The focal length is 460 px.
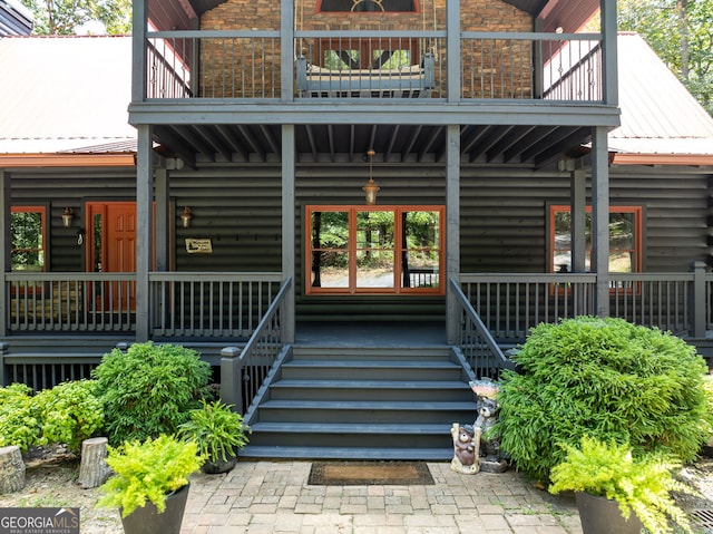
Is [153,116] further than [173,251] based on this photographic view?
No

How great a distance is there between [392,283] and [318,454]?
13.9 feet

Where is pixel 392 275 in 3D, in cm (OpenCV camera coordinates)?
(65, 16, 820)

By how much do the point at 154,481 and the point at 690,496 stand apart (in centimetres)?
413

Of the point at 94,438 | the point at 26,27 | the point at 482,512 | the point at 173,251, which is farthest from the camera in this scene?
the point at 26,27

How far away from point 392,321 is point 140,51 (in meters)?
5.35

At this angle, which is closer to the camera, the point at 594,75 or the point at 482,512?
the point at 482,512

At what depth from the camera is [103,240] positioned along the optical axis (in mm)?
8359

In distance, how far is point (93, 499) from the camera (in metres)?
3.69

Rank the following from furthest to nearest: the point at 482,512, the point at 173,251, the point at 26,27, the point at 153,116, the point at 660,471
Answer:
the point at 26,27 → the point at 173,251 → the point at 153,116 → the point at 482,512 → the point at 660,471

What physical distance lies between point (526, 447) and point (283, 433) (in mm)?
2235

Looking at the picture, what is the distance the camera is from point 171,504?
2.85 meters

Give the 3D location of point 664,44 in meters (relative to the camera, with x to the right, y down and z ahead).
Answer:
(11.40, -8.24, 17.02)

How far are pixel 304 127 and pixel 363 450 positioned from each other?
4.15 meters

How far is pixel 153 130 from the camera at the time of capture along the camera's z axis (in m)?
5.75

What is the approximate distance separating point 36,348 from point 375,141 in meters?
5.48

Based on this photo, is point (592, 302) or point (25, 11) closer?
point (592, 302)

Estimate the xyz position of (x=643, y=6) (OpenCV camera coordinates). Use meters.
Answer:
(11.00, -9.99, 17.62)

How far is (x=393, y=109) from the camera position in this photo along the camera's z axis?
18.4 ft

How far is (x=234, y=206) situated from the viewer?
27.0 ft

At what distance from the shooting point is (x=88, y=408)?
4.18 meters

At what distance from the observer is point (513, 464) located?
4191 mm

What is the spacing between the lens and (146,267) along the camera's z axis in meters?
5.57
